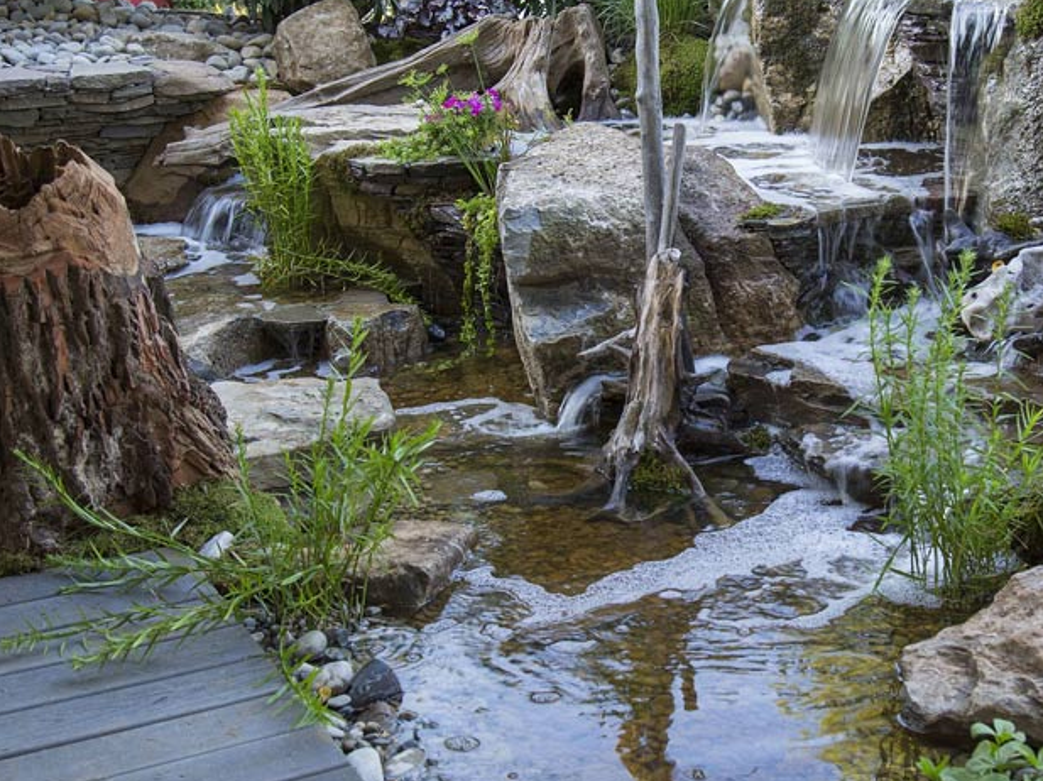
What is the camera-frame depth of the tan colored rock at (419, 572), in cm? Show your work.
Edges: (451, 521), (380, 610)
Real size parallel to the image plane ≈ 34.6 cm
Apparent size = sqrt((451 - 380)^2 + (610 - 521)^2) = 114 px
Focal length ≈ 1400 px
Depth = focal length * real size / apparent size = 1400 * 34.6 / 114 = 424.9 cm
